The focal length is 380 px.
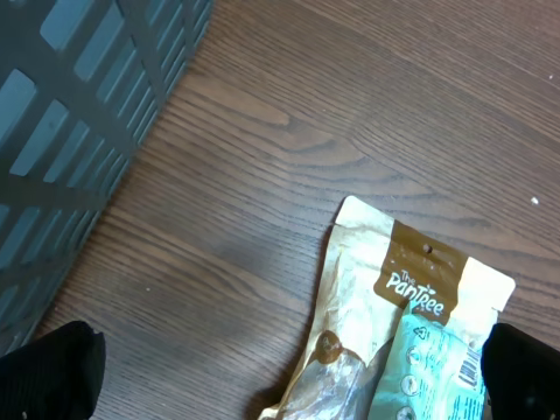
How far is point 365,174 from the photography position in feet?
0.996

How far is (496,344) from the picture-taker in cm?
8.7

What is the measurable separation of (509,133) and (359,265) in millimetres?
179

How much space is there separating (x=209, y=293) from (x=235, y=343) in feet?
0.138

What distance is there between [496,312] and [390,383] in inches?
4.65

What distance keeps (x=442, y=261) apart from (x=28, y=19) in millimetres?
295

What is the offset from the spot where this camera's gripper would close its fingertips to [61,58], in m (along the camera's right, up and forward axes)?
(-0.070, 0.083, 0.027)

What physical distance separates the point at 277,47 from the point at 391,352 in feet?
0.812

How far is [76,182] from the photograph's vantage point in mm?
193

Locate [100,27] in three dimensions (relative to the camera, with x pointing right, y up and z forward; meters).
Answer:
(-0.064, 0.066, 0.136)

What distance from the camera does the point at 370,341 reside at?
26.6 centimetres

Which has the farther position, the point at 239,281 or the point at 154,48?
the point at 239,281

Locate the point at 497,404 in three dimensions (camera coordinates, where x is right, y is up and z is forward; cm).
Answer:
(5.0, -4.5, 8.6)

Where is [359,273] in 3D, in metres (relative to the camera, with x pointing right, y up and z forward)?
(0.058, -0.046, 0.273)

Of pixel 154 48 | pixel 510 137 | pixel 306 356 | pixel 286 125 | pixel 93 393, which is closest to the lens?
pixel 93 393

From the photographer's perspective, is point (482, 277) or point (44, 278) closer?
point (44, 278)

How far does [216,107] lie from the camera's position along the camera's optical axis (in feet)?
0.964

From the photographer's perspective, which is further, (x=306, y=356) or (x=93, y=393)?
(x=306, y=356)

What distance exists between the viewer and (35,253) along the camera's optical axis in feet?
0.628

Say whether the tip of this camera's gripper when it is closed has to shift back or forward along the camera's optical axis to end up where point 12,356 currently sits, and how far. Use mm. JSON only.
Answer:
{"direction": "back", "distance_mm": 21}

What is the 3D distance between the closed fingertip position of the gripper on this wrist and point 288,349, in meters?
0.205

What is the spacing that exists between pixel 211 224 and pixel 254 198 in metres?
0.038

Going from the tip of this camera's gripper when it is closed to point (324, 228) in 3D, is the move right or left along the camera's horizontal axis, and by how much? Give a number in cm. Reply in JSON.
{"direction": "right", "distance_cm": 3.6}

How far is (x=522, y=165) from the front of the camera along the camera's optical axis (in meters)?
0.319

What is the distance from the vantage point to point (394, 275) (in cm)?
28.0

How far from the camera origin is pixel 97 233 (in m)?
0.277

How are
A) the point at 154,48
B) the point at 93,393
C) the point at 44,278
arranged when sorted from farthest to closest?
1. the point at 44,278
2. the point at 154,48
3. the point at 93,393
